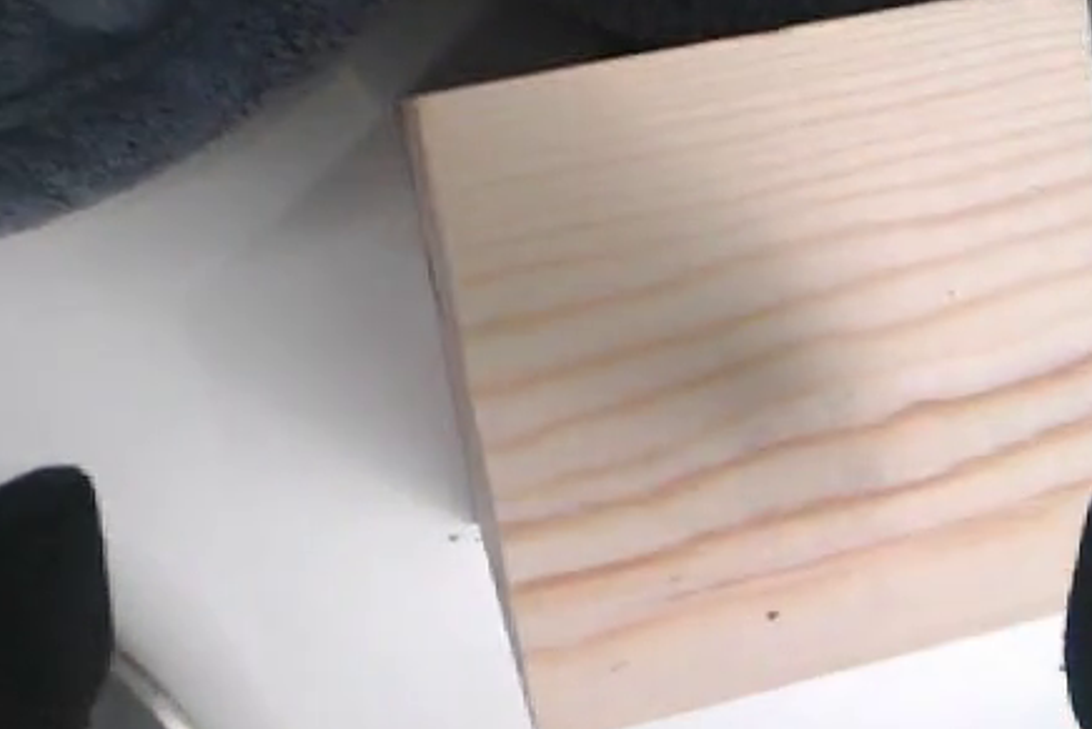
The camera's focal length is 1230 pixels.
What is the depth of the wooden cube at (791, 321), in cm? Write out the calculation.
True size ≈ 7.4 cm
Opposite edges: (740, 39), (854, 665)
Size in pixels = √((854 − 740)² + (665 − 39)²) = 636 px
Distance from the camera = focal length × true size / size in pixels = 1230 × 7.4 / 636 = 14.3 cm
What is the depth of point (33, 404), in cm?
20.6
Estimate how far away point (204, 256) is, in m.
0.208
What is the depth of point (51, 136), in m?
0.192
